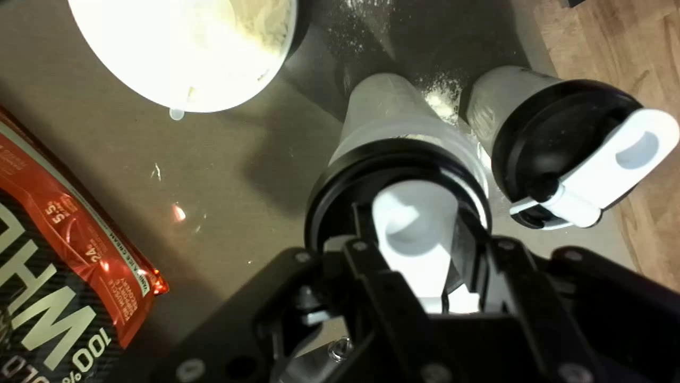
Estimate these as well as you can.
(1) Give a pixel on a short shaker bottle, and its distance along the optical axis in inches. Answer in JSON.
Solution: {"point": [504, 101], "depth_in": 11}
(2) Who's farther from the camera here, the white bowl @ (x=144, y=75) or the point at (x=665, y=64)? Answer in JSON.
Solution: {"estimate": "point at (x=665, y=64)"}
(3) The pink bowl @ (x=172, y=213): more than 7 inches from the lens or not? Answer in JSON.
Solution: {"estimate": null}
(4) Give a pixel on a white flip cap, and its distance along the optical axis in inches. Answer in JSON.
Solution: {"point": [411, 250], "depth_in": 7}
